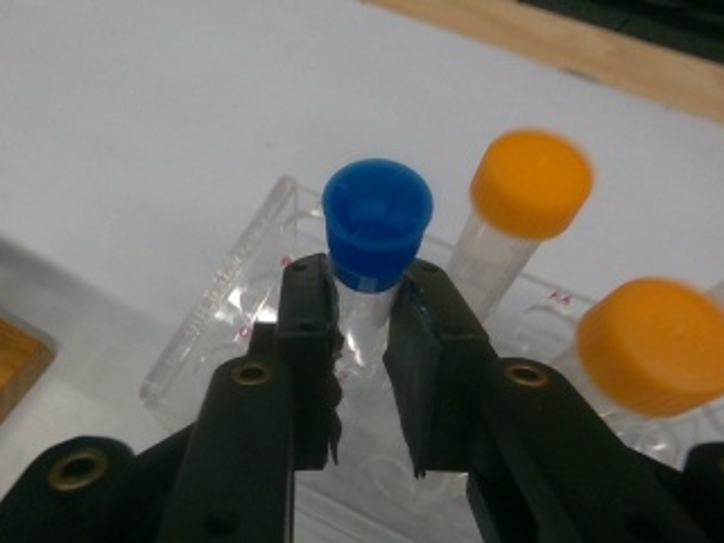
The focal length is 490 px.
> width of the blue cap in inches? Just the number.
0.6
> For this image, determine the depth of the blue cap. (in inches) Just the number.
2.8
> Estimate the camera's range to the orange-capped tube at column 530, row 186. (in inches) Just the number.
3.6
